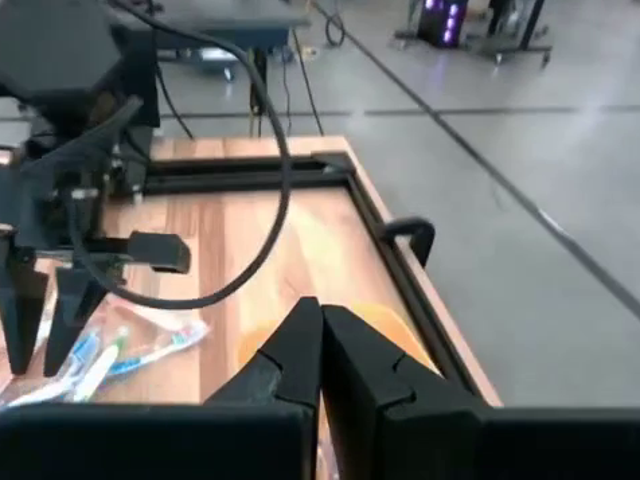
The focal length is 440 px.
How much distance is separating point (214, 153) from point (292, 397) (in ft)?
2.359

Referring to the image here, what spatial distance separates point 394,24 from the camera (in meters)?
5.151

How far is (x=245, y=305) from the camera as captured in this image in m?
0.475

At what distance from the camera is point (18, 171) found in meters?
0.224

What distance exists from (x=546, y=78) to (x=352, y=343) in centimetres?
475.6

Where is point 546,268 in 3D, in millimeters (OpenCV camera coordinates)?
(979, 123, 1996)

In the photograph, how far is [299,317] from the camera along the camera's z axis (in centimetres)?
9.1

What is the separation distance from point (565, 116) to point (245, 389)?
3.972 metres

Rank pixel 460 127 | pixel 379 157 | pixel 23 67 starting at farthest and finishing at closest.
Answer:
pixel 460 127 → pixel 379 157 → pixel 23 67

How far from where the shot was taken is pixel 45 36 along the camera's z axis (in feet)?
0.714

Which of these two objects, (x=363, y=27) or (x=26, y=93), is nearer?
(x=26, y=93)

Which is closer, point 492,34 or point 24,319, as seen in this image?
point 24,319

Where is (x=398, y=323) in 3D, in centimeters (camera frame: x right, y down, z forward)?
(6.5, 7.0, 37.5)

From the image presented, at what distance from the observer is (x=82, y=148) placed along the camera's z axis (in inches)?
10.01

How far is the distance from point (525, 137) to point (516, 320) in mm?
1799

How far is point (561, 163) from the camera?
9.243 ft

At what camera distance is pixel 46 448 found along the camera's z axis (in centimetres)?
3.3

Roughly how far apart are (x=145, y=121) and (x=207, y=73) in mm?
3046

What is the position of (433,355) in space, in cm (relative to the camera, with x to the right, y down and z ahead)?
(11.2, 11.5, 44.7)

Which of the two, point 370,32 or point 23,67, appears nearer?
point 23,67

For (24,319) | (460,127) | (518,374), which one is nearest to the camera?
(24,319)

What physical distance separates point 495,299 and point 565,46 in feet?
14.428

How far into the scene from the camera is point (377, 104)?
3.349m
